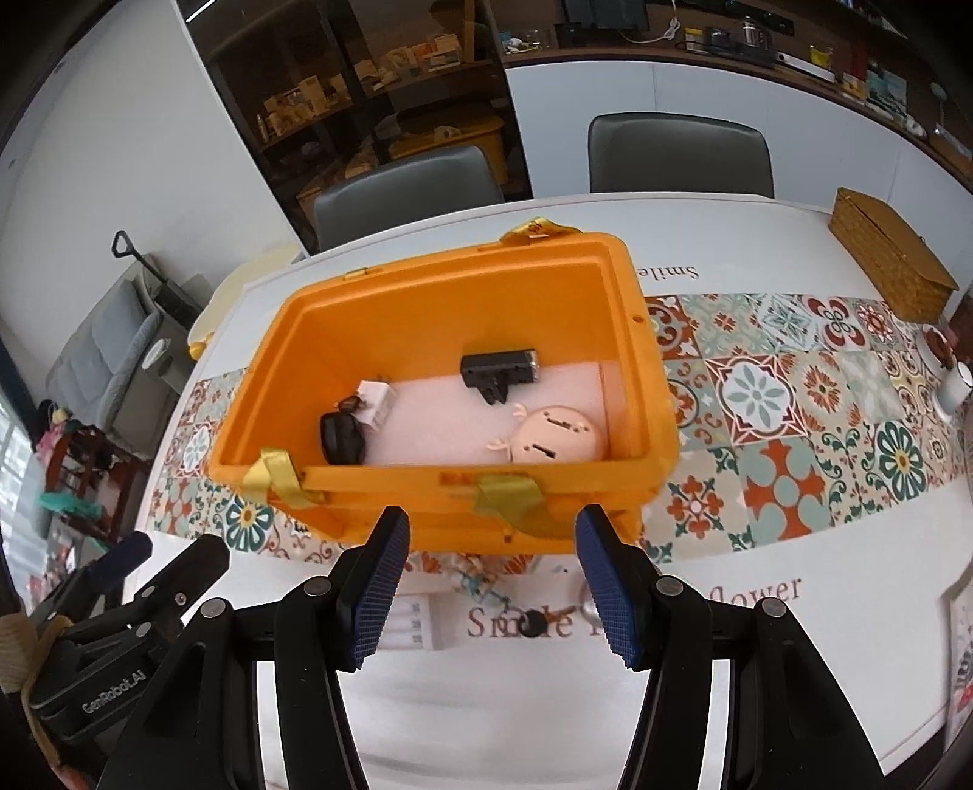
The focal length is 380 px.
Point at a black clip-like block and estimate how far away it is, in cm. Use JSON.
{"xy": [499, 372], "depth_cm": 33.0}
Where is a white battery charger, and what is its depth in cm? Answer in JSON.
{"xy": [420, 623], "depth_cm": 25.9}
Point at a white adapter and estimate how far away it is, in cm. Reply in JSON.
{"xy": [376, 405], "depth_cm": 35.3}
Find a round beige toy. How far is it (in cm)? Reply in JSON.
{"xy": [557, 435], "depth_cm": 27.5}
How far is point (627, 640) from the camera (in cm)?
6.9
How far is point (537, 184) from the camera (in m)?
0.928
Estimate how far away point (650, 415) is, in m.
0.161
